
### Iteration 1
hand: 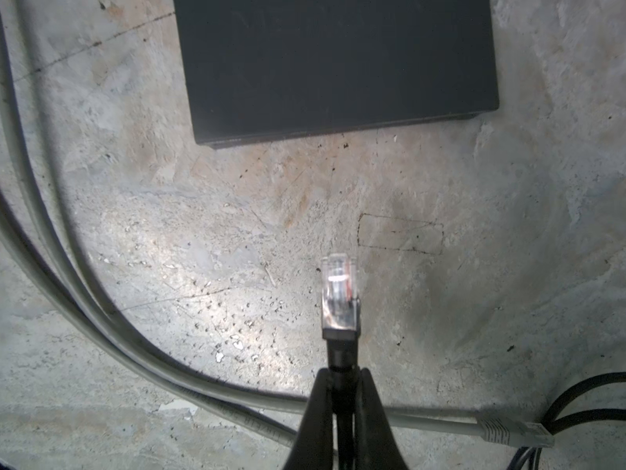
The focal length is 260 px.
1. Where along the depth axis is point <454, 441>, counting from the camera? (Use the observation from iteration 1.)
16.6 cm

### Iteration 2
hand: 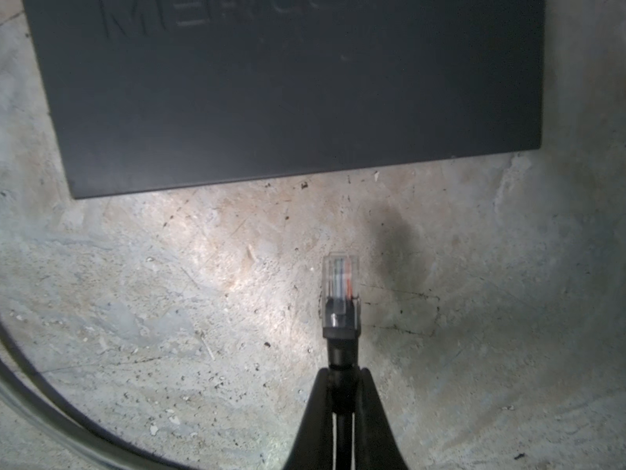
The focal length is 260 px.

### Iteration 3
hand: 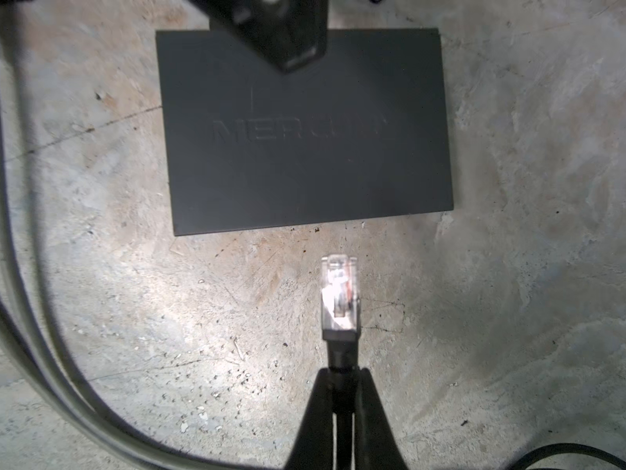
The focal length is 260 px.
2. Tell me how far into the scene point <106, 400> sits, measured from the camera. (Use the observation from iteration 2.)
14.7 cm
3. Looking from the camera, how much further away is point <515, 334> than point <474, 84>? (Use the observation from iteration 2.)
3.6 cm
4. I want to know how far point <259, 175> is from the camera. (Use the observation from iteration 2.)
9.1 cm
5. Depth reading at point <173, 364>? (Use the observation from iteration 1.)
16.6 cm
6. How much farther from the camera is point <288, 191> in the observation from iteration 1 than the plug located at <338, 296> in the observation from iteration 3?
7.8 cm
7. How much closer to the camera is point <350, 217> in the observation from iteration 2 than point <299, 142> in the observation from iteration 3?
3.5 cm
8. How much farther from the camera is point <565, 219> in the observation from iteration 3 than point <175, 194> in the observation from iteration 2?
5.3 cm
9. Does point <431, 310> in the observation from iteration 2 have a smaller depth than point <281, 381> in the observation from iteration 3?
yes
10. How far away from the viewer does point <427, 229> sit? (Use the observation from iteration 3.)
17.5 cm
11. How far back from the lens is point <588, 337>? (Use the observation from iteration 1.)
16.0 cm
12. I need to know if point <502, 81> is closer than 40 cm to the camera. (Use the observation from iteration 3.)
yes
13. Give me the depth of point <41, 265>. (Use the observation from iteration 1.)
16.4 cm
